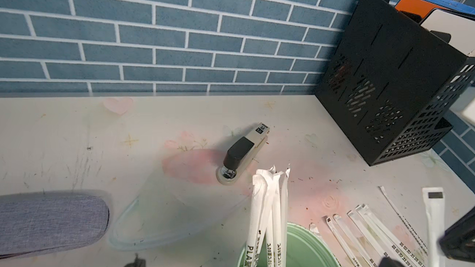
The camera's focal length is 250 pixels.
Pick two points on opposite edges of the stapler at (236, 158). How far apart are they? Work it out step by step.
True size ≈ 14.1 cm
Edges: (219, 182), (263, 124)
Size in pixels = √((263 − 219)² + (182 − 124)²) = 73 px
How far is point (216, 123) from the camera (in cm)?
51.9
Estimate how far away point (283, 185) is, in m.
0.182
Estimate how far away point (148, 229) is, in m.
0.347
